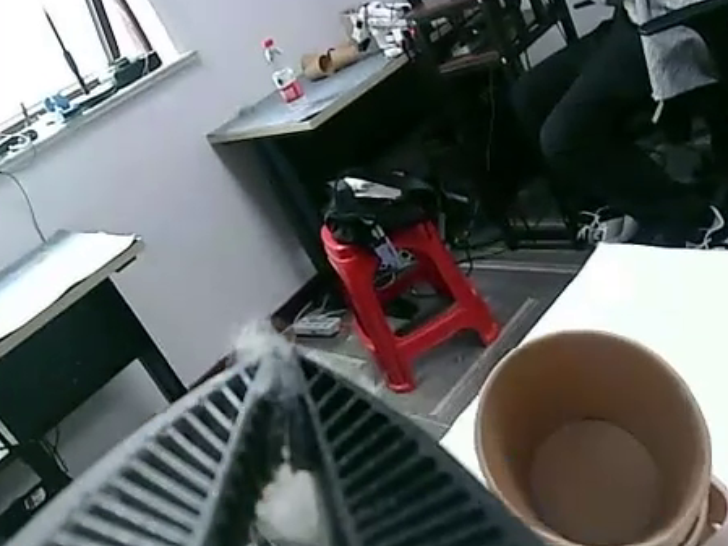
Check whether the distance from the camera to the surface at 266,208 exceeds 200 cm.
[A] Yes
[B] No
A
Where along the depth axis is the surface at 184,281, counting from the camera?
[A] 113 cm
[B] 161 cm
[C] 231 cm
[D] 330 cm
C
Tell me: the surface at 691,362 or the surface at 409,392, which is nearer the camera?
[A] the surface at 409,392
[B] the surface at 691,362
B
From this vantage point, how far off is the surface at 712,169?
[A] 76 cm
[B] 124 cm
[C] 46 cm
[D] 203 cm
D
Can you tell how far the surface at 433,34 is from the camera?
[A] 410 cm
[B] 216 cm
B
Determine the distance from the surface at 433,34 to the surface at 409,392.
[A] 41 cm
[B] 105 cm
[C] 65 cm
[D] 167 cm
B
